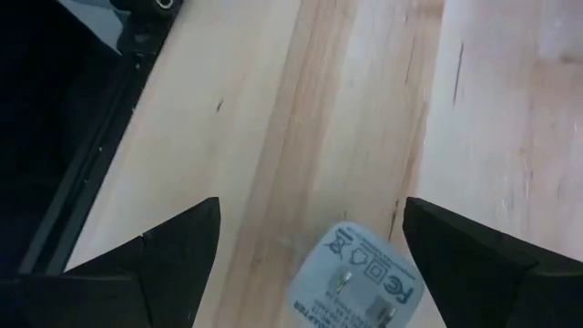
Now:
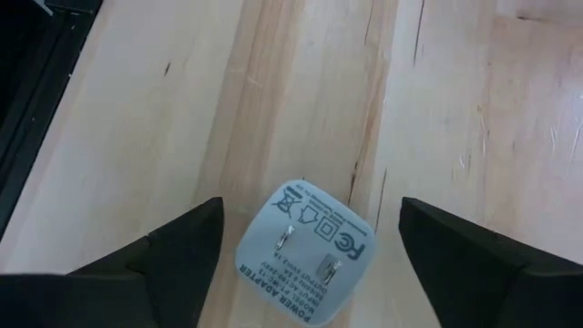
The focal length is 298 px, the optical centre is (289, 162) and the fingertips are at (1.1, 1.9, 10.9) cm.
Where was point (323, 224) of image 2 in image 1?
[373, 266]
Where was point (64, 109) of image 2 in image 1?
[127, 142]
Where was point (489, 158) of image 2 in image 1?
[532, 198]
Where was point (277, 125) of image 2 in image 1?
[320, 160]
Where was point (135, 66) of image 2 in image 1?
[190, 102]
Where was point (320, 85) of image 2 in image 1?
[361, 122]
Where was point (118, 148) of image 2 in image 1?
[173, 179]
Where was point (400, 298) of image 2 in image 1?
out of view
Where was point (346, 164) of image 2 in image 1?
[387, 201]
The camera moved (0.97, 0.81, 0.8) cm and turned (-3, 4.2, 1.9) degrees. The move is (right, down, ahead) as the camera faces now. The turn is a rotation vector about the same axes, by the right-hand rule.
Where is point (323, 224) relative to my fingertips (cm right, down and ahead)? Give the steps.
Same point in image 1: (373, 266)
Lens distortion: small
Corrected for the turn = (373, 266) rotated by (3, -4.2, -1.9) degrees = (352, 245)
Shift in x = 352 − 323 = 29 px
Pixels from centre = 352 − 289 = 63 px
Depth = (focal length × move right − pixels from centre × move ahead) ÷ shift = (298 × 0.97 − 63 × 0.8) ÷ 29 = (289.06 − 50.4) ÷ 29 = 238.66 ÷ 29 = 8.2 cm
Right of the camera = (x − centre x) × depth ÷ focal length = (323 − 289) × 8.2 ÷ 298 = 0.9 cm
Down from the camera = (y − centre y) × depth ÷ focal length = (224 − 162) × 8.2 ÷ 298 = 1.7 cm
From the fingertips = (right, down, depth) − fingertips = (0.9, 1.7, 8.2) − (1.1, 1.9, 10.9) = (-0.2, -0.2, -2.7) cm
Would the fingertips close on that exact spot? maybe
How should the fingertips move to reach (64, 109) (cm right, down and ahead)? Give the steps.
Same point in image 1: (127, 142)
Lens distortion: small
Corrected for the turn = (127, 142) rotated by (3, -4.2, -1.9) degrees = (96, 131)
Shift in x = 96 − 64 = 32 px
Pixels from centre = 96 − 289 = -193 px
Depth = (focal length × move right − pixels from centre × move ahead) ÷ shift = (298 × 0.97 − (-193) × 0.8) ÷ 32 = (289.06 − (-154.4)) ÷ 32 = 443.46 ÷ 32 = 13.9 cm
Right of the camera ≈ -10.7 cm
Down from the camera ≈ -2.5 cm
From the fingertips = (right, down, depth) − fingertips = (-10.7, -2.5, 13.9) − (1.1, 1.9, 10.9) = (-11.8, -4.4, 3.0) cm
Would the fingertips close on that exact spot? no
